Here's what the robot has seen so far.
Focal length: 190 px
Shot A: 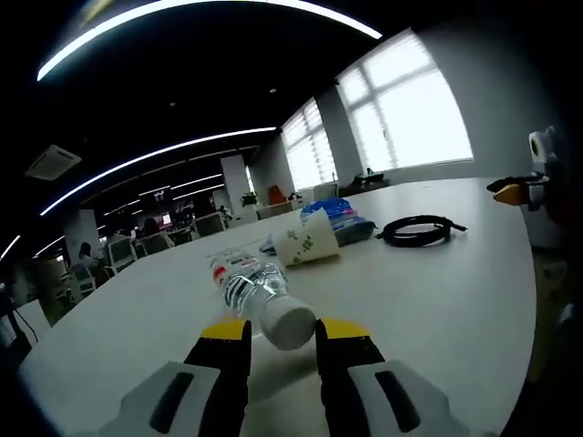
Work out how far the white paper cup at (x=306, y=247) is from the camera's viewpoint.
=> 0.28 metres
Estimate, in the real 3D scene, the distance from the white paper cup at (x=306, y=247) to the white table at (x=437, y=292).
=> 0.19 metres
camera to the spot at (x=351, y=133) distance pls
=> 2.76 metres
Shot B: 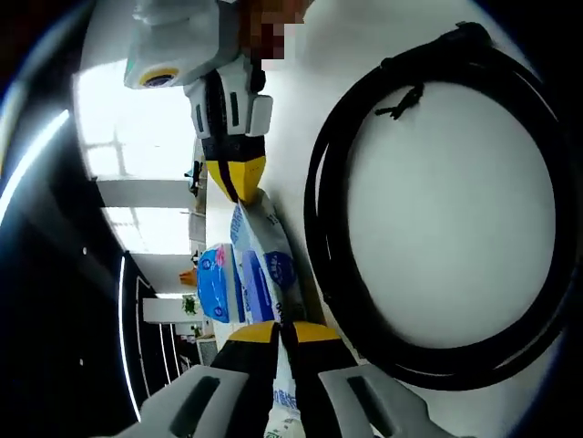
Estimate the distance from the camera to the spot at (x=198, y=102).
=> 0.13 metres
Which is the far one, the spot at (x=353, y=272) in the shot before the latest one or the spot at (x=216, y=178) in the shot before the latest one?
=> the spot at (x=216, y=178) in the shot before the latest one
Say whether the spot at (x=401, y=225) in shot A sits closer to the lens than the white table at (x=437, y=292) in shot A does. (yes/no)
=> no
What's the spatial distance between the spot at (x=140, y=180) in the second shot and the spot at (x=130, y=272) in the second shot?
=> 2.86 metres
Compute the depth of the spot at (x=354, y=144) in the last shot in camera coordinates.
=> 0.10 metres
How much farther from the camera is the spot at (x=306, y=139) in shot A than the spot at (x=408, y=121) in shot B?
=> 3.88 metres
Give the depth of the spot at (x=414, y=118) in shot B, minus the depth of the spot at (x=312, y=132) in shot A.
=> -3.63 metres
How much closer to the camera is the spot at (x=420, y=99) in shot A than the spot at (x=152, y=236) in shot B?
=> 1.96 metres
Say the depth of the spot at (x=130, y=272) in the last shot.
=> 3.60 metres
